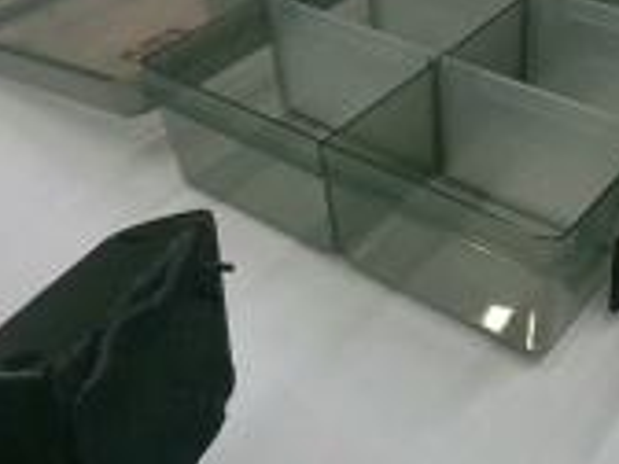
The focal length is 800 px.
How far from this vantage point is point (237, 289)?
0.217 meters

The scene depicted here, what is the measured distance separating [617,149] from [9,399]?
157 mm

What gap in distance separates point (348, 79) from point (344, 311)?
0.076 m

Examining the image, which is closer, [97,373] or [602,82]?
[97,373]

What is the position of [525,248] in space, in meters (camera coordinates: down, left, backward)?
(0.003, -0.045, -0.161)

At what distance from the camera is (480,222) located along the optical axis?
0.541 ft

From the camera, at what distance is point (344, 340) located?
0.199m

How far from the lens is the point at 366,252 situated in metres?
0.207

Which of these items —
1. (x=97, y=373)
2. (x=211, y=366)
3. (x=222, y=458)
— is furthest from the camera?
(x=222, y=458)

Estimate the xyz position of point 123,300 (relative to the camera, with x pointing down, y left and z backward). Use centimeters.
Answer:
(0.7, 1.8, -8.4)

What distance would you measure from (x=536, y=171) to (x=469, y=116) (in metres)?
0.024

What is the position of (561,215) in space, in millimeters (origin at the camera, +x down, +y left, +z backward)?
(-5, -70, -214)

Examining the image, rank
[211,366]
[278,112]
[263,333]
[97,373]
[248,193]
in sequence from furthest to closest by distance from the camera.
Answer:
[278,112] → [248,193] → [263,333] → [211,366] → [97,373]

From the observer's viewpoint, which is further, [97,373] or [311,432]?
[311,432]

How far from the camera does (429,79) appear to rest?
0.706 ft

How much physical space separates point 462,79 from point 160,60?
8.1 centimetres

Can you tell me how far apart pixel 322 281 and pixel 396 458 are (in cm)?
5.9

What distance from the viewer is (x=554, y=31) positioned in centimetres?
23.9

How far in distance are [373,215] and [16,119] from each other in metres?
0.148

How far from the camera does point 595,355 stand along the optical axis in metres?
0.184

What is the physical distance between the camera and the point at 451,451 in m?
0.171

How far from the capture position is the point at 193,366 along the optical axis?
95 mm
